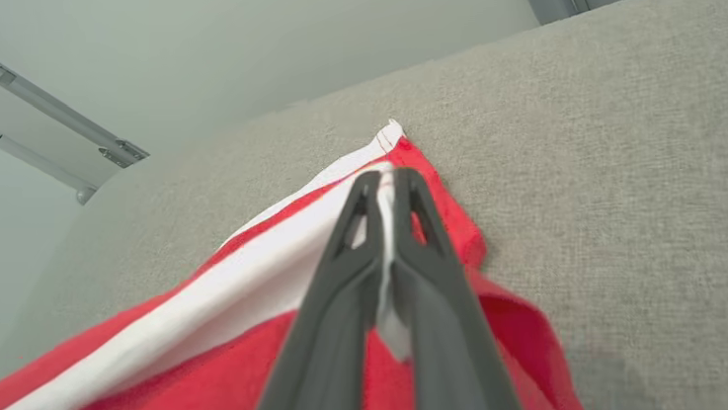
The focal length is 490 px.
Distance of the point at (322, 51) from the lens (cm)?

I'd say 72.1 centimeters.

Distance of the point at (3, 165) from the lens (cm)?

I'd say 91.1 centimeters.

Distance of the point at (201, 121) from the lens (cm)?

I'd say 92.6 centimeters.

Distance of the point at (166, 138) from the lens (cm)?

I'd say 99.9 centimeters.

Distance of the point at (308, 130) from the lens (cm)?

I'd say 39.1 centimeters.

